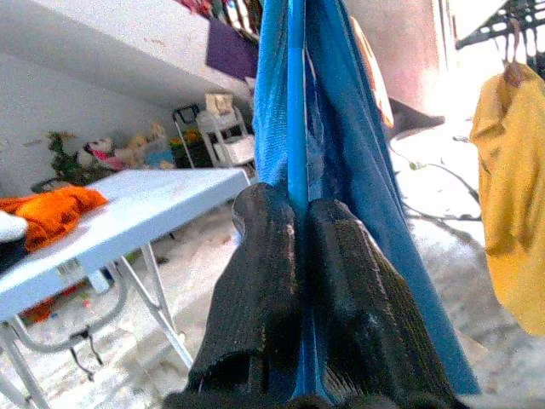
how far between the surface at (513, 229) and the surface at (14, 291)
Around 888 mm.
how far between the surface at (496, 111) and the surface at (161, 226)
Around 692 mm.
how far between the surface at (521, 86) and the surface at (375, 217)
Around 701 mm.
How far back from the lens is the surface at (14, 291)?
Around 506 mm.
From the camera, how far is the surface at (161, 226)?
Around 638 mm.
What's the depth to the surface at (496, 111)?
Around 683 mm.
